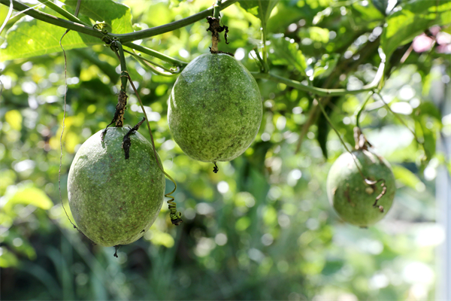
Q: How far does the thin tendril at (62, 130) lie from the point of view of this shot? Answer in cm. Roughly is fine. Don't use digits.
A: twenty-six centimetres
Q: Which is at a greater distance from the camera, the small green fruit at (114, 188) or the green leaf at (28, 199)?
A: the green leaf
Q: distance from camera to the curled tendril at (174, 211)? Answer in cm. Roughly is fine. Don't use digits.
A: twenty-seven centimetres
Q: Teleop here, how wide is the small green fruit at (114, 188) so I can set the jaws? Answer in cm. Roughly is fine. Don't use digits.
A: six centimetres
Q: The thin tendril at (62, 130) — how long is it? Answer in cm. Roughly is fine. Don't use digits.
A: eleven centimetres
